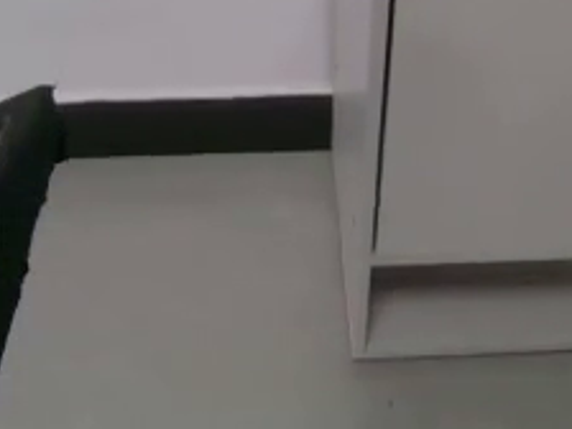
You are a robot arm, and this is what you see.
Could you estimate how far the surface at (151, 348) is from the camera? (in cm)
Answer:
62.6 cm
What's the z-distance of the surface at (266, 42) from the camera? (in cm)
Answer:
67.7 cm
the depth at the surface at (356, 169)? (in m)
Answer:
0.510 m
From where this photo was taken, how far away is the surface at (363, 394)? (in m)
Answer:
0.601 m
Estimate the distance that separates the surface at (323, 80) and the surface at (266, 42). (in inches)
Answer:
2.5 in
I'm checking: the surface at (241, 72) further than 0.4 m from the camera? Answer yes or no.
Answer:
yes
